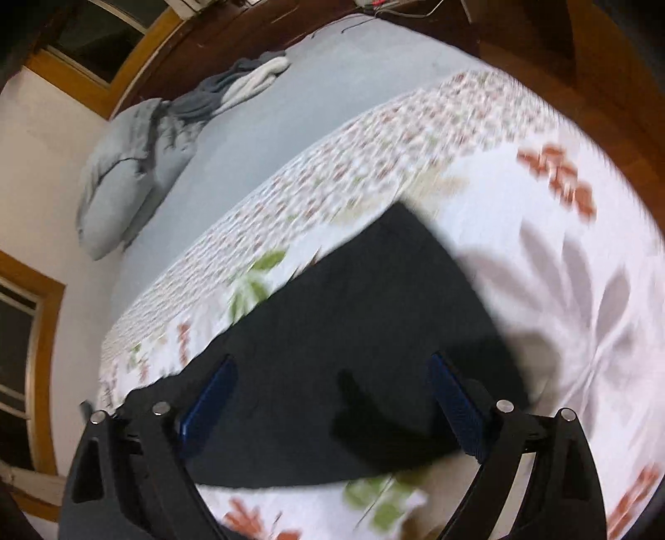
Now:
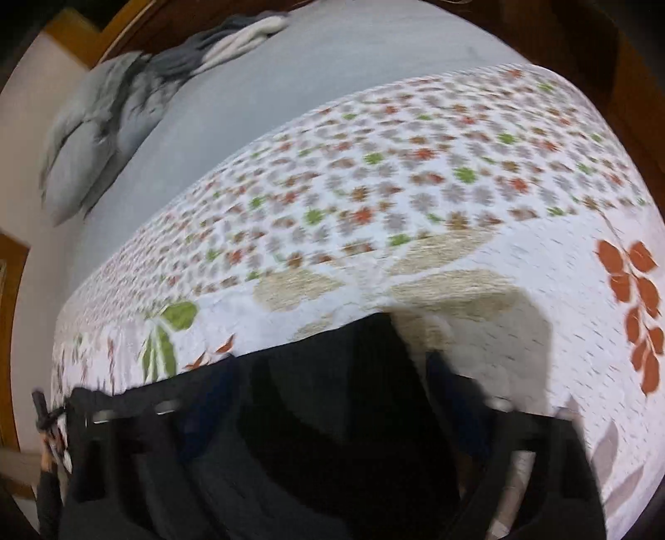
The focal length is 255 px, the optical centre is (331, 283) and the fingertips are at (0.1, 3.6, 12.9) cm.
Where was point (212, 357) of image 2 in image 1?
[303, 269]
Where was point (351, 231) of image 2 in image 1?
[380, 180]
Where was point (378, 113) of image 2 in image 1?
[382, 121]
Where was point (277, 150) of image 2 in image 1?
[322, 153]
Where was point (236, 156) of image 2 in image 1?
[292, 162]
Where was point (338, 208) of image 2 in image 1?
[370, 172]
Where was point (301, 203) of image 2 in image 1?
[348, 175]
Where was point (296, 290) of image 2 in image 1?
[355, 214]
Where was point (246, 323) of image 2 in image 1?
[327, 239]
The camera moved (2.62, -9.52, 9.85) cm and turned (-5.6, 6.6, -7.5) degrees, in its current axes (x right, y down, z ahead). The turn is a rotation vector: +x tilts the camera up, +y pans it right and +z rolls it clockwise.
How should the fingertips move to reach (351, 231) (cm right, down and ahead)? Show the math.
Same point in image 1: (380, 180)
Lens distortion: too large to triangulate
Depth ~ 14.0 cm
Right of the camera = (x - centre x) * depth / focal length = (351 - 331) * 14.0 / 255 = 1.1 cm
Down from the camera = (y - centre y) * depth / focal length = (231 - 283) * 14.0 / 255 = -2.9 cm
Offset = (right, down, depth) - fingertips = (1.1, -2.9, 14.0) - (0.1, 3.6, 12.9) = (1.0, -6.5, 1.1) cm
Would the fingertips close on that exact spot? no
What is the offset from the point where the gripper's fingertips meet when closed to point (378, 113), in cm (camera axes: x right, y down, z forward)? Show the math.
Same point in image 1: (382, 121)
Lens distortion: too large to triangulate
Depth ~ 16.6 cm
Right of the camera ~ 3.7 cm
Down from the camera ~ -13.4 cm
Offset = (right, down, depth) - fingertips = (3.7, -13.4, 16.6) - (0.1, 3.6, 12.9) = (3.6, -17.0, 3.7) cm
Would the fingertips close on that exact spot? no
